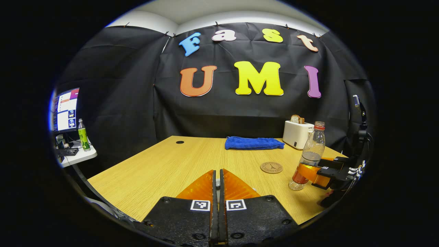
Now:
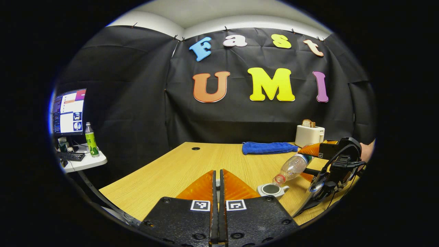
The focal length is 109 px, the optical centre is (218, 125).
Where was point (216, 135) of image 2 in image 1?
[201, 129]
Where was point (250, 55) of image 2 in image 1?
[238, 49]
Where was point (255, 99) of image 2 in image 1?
[241, 93]
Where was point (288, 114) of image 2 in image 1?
[276, 108]
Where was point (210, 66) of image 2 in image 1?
[197, 60]
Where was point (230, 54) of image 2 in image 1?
[219, 48]
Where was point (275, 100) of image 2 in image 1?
[262, 94]
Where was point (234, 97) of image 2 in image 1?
[219, 91]
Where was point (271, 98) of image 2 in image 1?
[257, 92]
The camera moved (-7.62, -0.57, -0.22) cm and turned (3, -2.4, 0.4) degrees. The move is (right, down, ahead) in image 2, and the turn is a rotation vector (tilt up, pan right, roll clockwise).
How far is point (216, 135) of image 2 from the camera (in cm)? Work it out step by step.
Same point in image 1: (201, 129)
Lens distortion: small
Corrected for the turn = (201, 129) rotated by (-3, 2.4, -0.4) degrees = (206, 135)
Shift in x = 206 - 216 = -10 px
Pixels from centre = 206 - 218 = -12 px
Depth = (focal length * move right - pixels from centre * move ahead) / shift = (109 * (-7.62) - (-12) * (-0.22)) / (-10) = (-830.58 - 2.64) / (-10) = -833.22 / (-10) = 83.3 cm
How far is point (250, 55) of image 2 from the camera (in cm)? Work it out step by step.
Same point in image 1: (238, 49)
Lens distortion: too large to triangulate
Estimated depth ~ 69.9 cm
